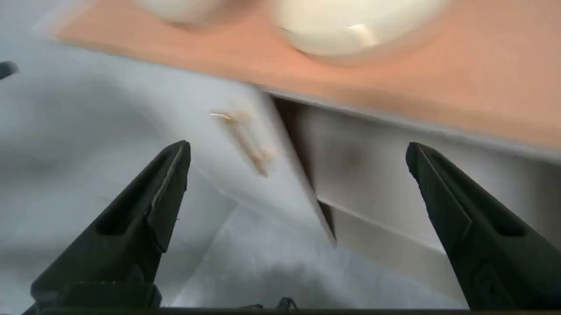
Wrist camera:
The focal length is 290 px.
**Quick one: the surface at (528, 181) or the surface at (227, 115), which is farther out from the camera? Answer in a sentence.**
The surface at (528, 181) is the more distant one.

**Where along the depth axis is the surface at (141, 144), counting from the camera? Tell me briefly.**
0.700 meters.

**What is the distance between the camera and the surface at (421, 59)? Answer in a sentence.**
I'd estimate 0.203 meters.

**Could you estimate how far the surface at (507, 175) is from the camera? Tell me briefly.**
0.489 meters.

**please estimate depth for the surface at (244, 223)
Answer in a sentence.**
The camera is 1.054 meters from the surface at (244, 223).

